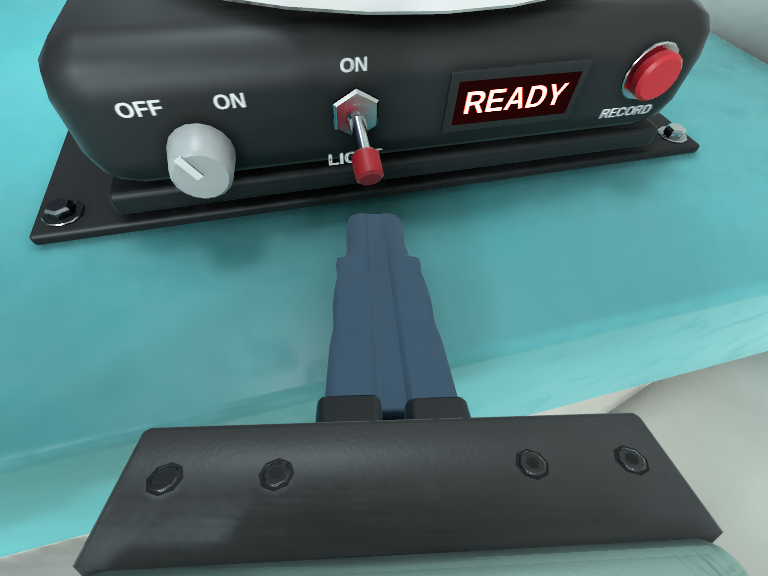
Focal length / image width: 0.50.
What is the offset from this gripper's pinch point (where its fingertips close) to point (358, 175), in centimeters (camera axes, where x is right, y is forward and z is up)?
(-0.6, -0.8, 2.2)

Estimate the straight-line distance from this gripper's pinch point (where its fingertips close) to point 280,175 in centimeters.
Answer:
5.8

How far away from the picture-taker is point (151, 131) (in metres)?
0.153

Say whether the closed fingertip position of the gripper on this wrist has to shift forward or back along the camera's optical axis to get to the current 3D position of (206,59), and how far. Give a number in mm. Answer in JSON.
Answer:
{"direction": "back", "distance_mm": 24}

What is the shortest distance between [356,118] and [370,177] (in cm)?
2.6

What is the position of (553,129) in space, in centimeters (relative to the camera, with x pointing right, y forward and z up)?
(8.9, 20.7, 8.4)

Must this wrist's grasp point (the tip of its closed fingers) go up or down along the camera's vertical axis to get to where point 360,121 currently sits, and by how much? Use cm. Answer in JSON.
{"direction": "up", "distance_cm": 4.5}

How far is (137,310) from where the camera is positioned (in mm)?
162

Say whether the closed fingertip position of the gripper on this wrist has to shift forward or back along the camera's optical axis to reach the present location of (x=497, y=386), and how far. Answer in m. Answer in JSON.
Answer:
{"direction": "forward", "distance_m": 0.026}

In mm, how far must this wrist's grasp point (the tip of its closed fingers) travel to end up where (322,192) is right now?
51

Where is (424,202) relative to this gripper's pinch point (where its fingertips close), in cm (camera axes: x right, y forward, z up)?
(2.6, 4.3, 2.2)

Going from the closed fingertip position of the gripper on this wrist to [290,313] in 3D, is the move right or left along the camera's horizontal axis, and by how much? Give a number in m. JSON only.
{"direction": "left", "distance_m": 0.035}

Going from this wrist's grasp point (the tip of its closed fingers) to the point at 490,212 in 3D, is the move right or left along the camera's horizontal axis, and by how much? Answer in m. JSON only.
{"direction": "right", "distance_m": 0.061}

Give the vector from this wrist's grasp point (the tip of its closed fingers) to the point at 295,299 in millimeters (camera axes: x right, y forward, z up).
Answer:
(-34, 2, -29)

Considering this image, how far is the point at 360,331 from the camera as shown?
9.7cm

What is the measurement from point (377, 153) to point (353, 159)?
0.033 ft

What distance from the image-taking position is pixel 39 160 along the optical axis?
0.216 m

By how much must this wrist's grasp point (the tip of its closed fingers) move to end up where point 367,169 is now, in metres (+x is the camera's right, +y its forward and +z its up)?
(-0.002, -0.010, 0.023)

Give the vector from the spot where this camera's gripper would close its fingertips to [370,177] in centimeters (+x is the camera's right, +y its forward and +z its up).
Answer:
(-0.1, -0.7, 2.1)
